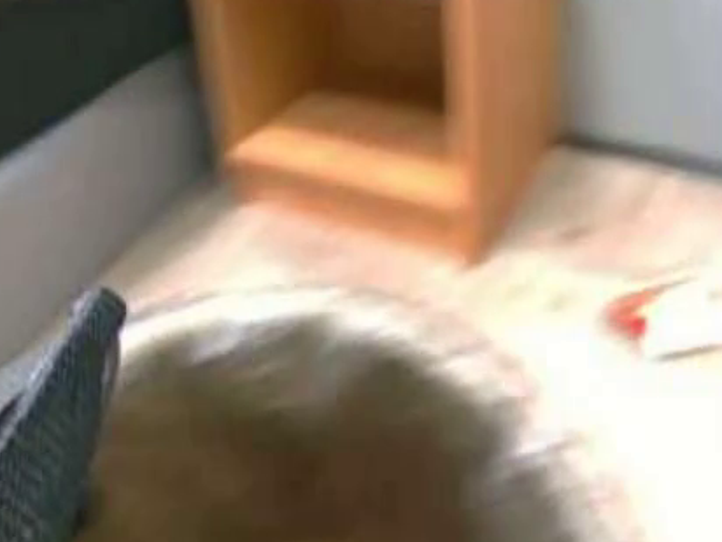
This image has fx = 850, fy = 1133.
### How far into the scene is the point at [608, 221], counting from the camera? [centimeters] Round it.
112

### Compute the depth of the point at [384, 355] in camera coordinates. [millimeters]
269

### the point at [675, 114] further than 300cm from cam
no

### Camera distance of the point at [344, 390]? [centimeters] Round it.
28

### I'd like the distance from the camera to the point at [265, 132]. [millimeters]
1261

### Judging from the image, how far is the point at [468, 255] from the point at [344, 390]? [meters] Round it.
0.80

